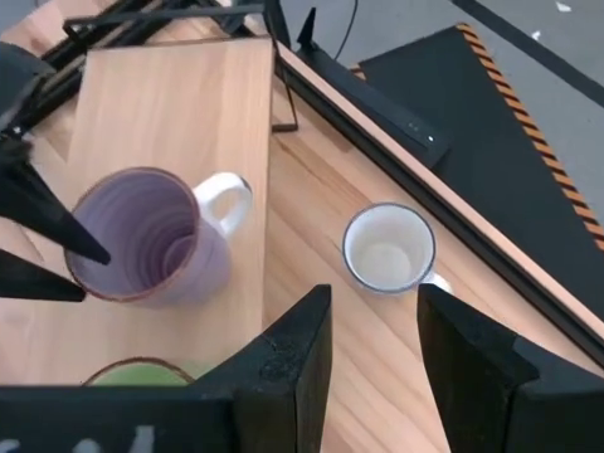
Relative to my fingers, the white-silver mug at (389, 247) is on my right.
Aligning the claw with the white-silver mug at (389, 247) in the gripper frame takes 37 millimetres right and 98 millimetres down.
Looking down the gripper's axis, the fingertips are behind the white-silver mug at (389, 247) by 263 millimetres.
